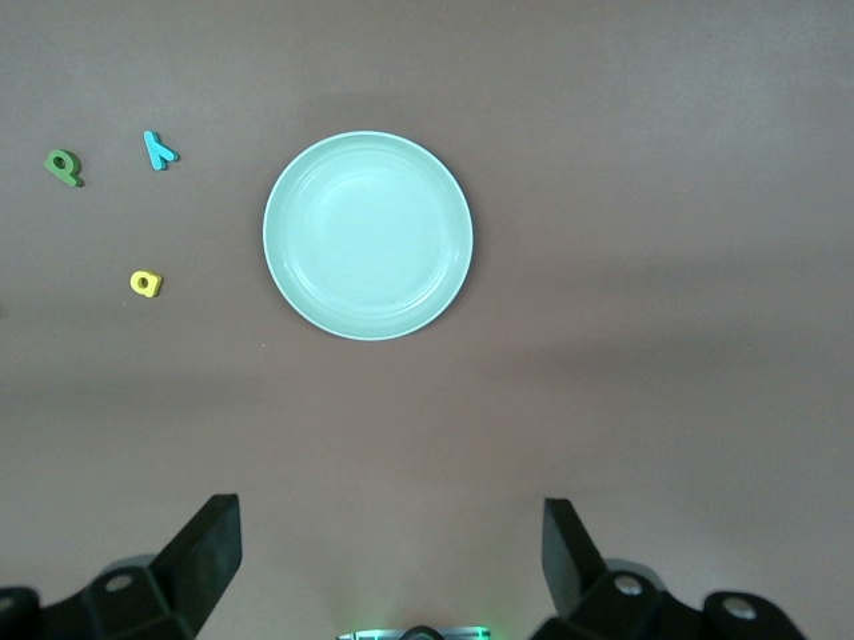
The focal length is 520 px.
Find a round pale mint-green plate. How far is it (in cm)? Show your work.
Location: (368, 240)
Endpoints: (263, 235), (471, 235)
Apparent size = 471 - 263 = 208 px
Real size ≈ 19.7 cm
Depth = focal length × real size / apparent size = 520 × 19.7 / 208 = 49.2 cm
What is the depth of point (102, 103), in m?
0.475
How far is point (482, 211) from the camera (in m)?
0.508
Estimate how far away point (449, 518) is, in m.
0.611
